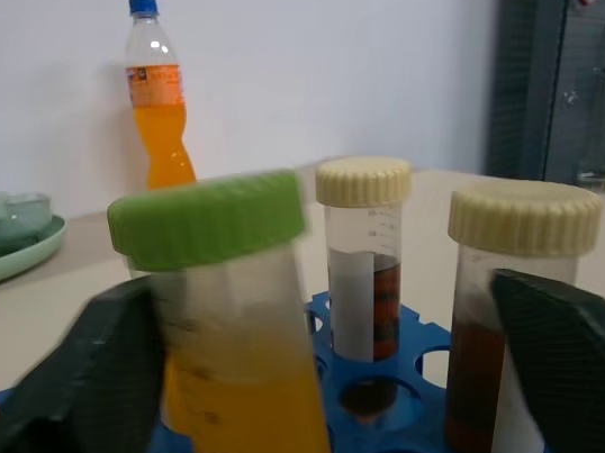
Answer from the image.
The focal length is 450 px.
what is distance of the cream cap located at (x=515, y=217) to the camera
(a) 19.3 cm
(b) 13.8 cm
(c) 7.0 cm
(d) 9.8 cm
(d)
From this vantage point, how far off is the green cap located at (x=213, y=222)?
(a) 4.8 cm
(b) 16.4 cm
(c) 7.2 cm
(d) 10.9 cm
(c)
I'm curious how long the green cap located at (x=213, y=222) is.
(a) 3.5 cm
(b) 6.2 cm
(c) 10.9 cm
(a)
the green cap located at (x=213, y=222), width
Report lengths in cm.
1.3 cm
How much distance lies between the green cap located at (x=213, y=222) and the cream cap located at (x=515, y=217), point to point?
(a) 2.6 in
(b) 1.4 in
(a)
